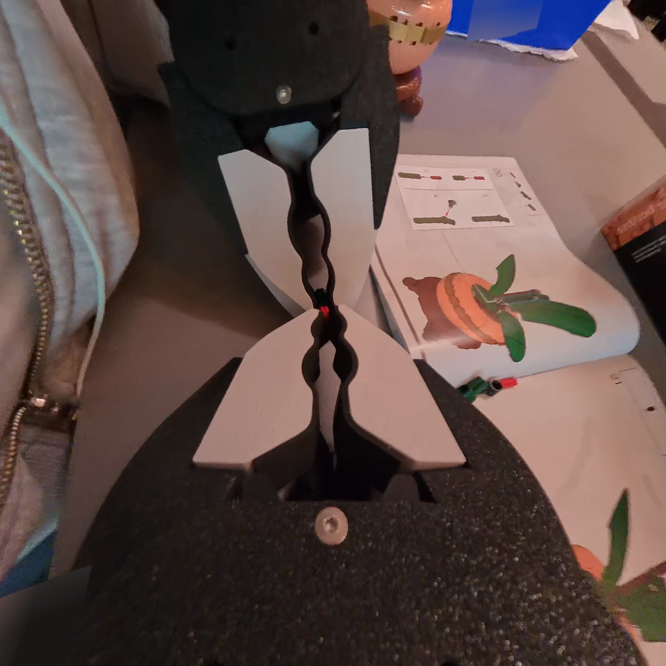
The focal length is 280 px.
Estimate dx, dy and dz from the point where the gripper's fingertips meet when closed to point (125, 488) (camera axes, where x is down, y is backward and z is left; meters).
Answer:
(0.043, 0.085, 0.042)

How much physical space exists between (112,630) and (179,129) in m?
0.145

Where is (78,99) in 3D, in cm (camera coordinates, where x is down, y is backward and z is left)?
(-8.1, -9.7, 8.9)

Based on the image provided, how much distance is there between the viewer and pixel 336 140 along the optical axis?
11.8cm

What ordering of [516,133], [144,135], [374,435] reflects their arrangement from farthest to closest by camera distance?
[516,133] → [144,135] → [374,435]

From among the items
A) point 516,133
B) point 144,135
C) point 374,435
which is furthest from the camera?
point 516,133

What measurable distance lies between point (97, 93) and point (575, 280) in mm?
309

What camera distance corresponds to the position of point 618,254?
0.787 feet

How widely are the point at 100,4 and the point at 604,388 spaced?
0.369 metres

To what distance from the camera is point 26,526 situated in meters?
0.117

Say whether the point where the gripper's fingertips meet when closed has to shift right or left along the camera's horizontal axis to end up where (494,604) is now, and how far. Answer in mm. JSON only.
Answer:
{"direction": "right", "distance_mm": 25}

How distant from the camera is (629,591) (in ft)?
0.470

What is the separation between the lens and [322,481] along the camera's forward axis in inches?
5.36

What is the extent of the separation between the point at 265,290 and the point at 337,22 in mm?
118

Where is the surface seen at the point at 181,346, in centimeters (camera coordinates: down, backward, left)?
(0.7, -14.7, 8.0)

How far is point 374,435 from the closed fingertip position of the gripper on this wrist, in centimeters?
8.3

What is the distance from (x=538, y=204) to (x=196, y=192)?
28.0 centimetres

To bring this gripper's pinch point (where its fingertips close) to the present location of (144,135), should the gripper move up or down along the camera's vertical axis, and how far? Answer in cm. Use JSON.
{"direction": "up", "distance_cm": 12.7}

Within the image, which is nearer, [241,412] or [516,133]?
[241,412]

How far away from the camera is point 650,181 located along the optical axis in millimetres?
299

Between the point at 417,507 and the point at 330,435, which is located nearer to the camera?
the point at 417,507

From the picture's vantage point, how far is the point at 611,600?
5.52 inches

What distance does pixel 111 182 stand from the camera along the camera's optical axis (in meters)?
0.113

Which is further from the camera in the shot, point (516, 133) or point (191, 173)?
point (516, 133)

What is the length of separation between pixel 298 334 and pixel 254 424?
41mm

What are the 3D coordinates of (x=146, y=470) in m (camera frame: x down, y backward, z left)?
(0.030, -0.061, 0.041)

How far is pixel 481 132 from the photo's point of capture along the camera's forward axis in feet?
0.896
